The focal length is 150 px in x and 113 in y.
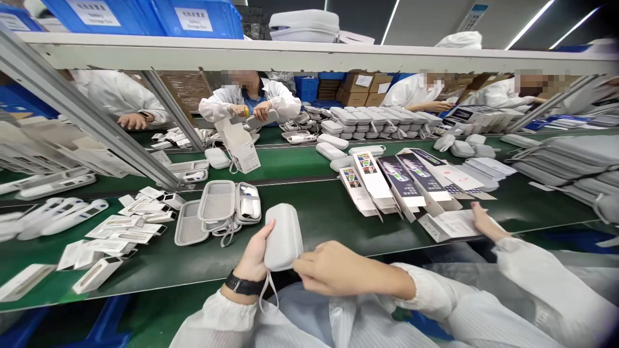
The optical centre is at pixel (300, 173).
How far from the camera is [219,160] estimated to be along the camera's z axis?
0.68 metres

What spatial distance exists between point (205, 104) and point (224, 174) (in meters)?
0.51

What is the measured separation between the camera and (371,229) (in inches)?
19.50

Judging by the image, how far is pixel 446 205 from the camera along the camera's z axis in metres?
0.51

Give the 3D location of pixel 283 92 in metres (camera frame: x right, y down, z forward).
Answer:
(-0.099, -0.630, 0.880)

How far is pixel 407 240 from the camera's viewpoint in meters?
0.48

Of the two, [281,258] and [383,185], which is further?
[383,185]

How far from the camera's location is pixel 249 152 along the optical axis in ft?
1.96

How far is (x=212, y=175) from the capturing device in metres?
0.67

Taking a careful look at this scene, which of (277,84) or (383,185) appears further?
(277,84)

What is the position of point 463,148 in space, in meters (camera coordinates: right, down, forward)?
(0.890, -0.188, 0.823)

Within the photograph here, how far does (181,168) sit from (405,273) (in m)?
0.84

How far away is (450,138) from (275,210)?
1.09 metres

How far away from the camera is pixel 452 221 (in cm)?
44.9

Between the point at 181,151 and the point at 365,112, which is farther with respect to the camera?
the point at 365,112

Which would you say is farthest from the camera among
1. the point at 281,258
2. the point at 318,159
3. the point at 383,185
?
the point at 318,159

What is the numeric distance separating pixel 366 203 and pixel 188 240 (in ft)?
1.70

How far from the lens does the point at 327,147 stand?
76.0 cm

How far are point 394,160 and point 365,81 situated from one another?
3061 millimetres

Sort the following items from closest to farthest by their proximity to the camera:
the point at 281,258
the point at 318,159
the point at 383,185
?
the point at 281,258, the point at 383,185, the point at 318,159

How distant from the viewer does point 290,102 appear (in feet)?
2.71

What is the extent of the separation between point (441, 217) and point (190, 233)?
2.442 ft

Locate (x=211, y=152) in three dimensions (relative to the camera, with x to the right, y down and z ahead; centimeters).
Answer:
(-41.4, -13.4, 70.2)
